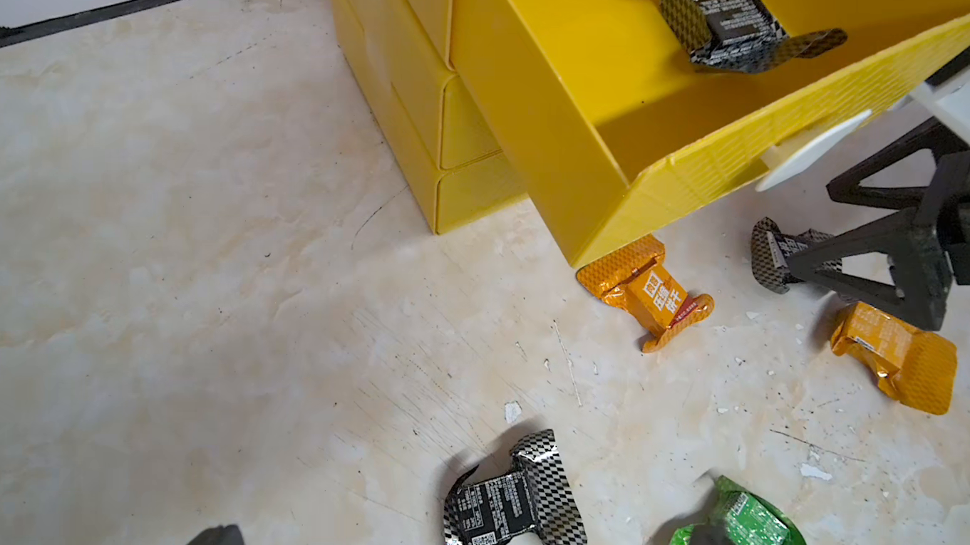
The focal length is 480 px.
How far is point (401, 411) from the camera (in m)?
0.312
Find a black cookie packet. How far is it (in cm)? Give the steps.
Location: (517, 503)
Endpoints: (443, 527), (568, 487)
Apparent size = √((568 - 443)² + (527 - 487)²) = 131 px
True size ≈ 7.9 cm
Depth = focal length × true size / apparent size = 480 × 7.9 / 131 = 28.9 cm
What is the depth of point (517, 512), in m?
0.278
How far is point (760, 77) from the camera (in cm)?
23.3
